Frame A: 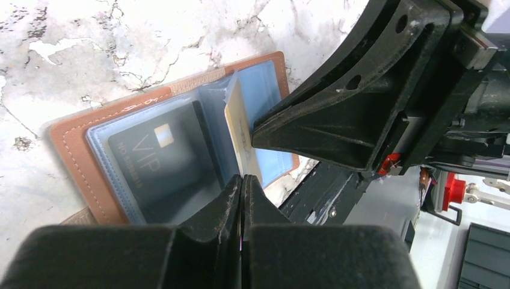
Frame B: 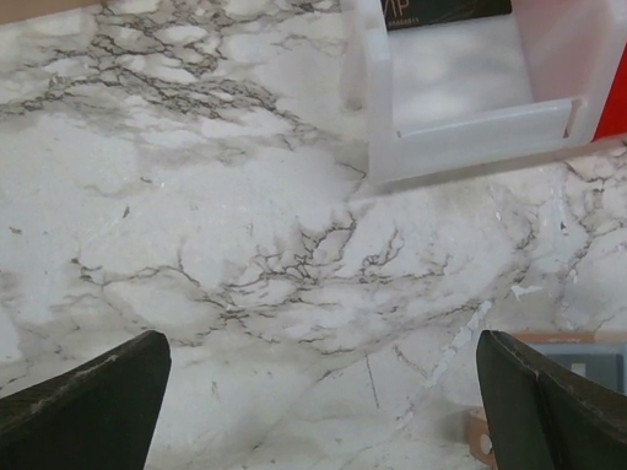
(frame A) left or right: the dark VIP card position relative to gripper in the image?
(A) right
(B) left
(B)
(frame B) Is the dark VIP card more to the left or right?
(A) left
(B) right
(B)
